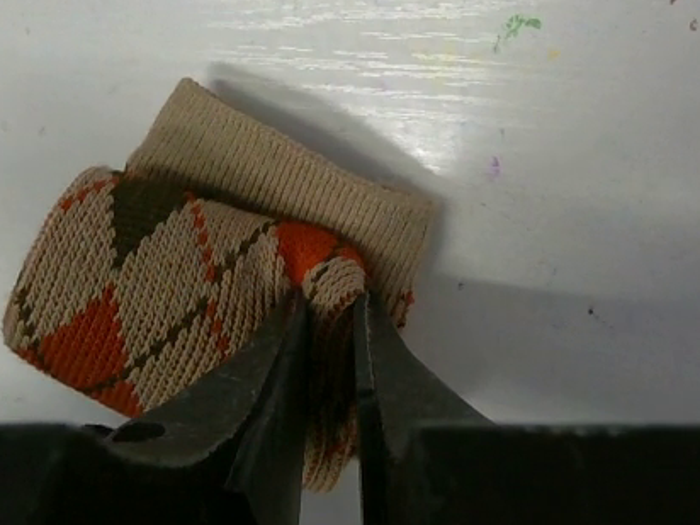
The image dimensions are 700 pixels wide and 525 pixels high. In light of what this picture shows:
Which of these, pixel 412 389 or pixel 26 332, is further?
pixel 26 332

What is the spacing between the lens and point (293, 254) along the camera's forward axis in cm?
14.0

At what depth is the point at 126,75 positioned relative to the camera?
172 millimetres

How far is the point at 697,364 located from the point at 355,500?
98 millimetres

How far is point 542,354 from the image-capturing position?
15.5cm

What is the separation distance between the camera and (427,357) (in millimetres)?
167

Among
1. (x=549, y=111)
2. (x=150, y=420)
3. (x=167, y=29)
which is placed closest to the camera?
(x=150, y=420)

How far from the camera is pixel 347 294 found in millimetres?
136

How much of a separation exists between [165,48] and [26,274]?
6.5cm

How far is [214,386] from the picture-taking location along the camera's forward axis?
0.094 meters

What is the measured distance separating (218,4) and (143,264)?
0.211ft

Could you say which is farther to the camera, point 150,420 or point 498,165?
point 498,165

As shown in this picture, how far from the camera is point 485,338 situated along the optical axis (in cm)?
15.9

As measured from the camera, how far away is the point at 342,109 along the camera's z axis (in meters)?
0.152

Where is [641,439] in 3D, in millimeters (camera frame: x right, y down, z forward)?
(15, 9, 34)

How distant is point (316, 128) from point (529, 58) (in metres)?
0.051

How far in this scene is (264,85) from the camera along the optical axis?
0.158m

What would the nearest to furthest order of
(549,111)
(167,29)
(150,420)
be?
1. (150,420)
2. (549,111)
3. (167,29)

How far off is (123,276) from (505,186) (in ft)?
0.274

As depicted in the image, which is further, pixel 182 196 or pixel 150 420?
pixel 182 196

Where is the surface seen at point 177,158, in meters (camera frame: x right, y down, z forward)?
(-0.041, -0.025, 0.157)

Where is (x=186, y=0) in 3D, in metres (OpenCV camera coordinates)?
(-0.040, -0.063, 0.158)

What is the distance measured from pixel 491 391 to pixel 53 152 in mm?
138
